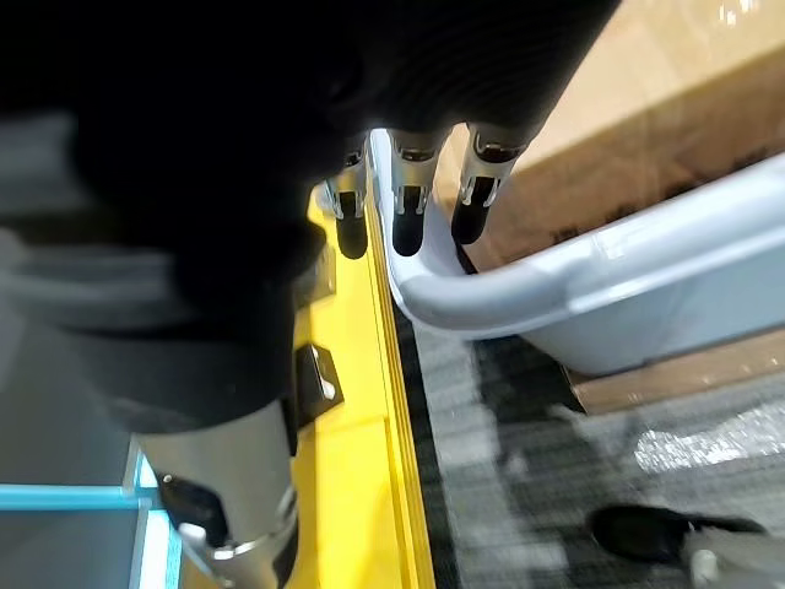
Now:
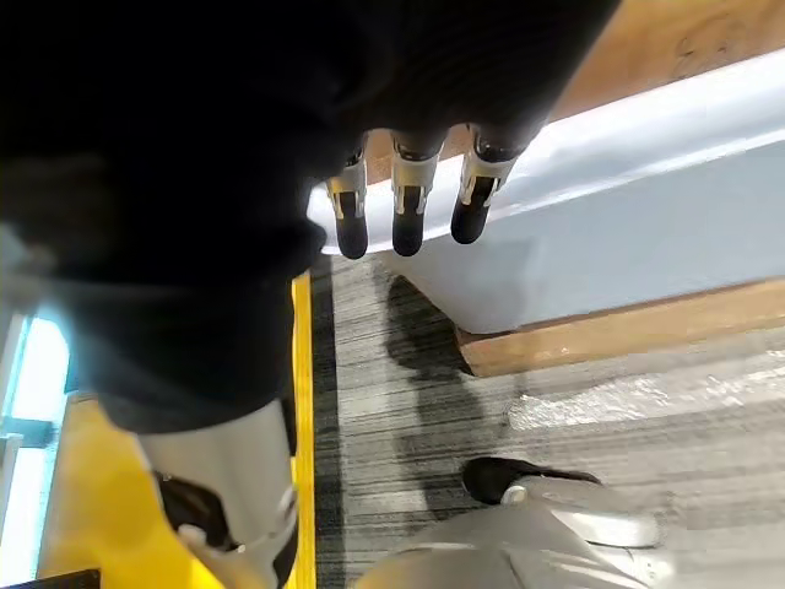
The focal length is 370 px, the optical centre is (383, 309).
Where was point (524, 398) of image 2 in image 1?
[652, 434]
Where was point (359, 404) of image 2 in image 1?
[459, 453]
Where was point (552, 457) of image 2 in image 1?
[697, 500]
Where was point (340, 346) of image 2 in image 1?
[430, 393]
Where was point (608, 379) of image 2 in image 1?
[754, 406]
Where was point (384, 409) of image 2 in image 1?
[487, 456]
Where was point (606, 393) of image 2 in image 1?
[753, 421]
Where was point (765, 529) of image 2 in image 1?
out of view
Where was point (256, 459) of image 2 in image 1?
on the gripper
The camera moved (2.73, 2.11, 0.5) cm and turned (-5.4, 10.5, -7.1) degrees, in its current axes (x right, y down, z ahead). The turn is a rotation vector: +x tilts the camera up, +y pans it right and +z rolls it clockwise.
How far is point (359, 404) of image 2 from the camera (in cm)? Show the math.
In image 1: (459, 453)
Lens distortion: small
With the camera's turn undone = (459, 453) rotated by (5.4, -10.5, 7.1) degrees = (374, 416)
Shift in x = 374 − 359 = 15 px
Pixels from centre = 374 − 383 = -9 px
Depth = (focal length × move right − pixels from centre × move ahead) / shift = (370 × 2.73 − (-9) × 0.5) / 15 = (1010.1 − (-4.5)) / 15 = 1014.6 / 15 = 67.6 cm
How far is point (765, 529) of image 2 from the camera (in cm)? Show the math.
In image 1: out of view, so can't triangulate
Estimated depth ≈ 42.7 cm
